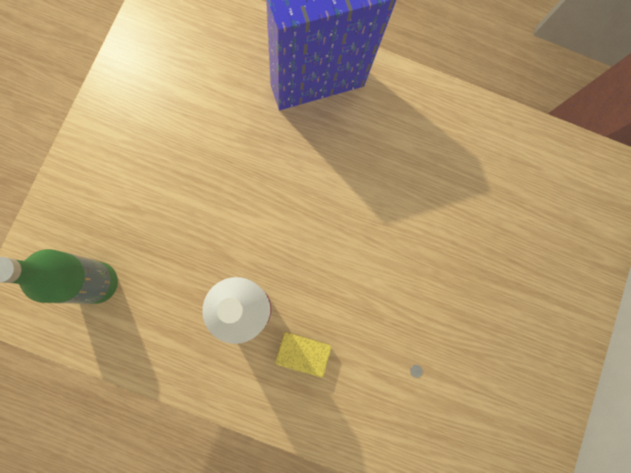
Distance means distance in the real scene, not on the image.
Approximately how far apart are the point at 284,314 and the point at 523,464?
506 mm

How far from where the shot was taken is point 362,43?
78.5 cm

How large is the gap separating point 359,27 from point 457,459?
0.75 metres

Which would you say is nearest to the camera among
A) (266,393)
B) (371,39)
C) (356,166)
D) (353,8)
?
(353,8)

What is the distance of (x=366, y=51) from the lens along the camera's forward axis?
816mm

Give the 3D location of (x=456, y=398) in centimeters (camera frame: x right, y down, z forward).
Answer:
(25.5, 29.3, 88.7)

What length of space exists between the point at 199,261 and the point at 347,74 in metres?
0.43

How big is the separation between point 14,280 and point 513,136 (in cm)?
87.9

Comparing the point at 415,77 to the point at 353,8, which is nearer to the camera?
the point at 353,8

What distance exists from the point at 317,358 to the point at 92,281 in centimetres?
38.6

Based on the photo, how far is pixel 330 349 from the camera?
85.2 cm

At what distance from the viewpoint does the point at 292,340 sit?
0.85 metres

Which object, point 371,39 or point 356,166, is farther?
point 356,166

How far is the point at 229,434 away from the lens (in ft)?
5.70

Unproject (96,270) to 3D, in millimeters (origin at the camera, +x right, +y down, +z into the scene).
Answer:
(-350, 54, 783)

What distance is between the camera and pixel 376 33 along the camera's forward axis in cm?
76.7

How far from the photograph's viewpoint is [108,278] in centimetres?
82.8

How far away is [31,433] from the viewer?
1.70 m

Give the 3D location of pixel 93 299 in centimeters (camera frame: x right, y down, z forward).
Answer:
(-36.6, 10.5, 80.7)

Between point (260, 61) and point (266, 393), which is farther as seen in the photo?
point (260, 61)

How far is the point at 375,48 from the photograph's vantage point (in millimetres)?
815

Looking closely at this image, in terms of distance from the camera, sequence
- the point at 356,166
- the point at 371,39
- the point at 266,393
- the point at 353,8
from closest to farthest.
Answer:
the point at 353,8, the point at 371,39, the point at 266,393, the point at 356,166

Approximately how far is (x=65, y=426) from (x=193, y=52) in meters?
1.42
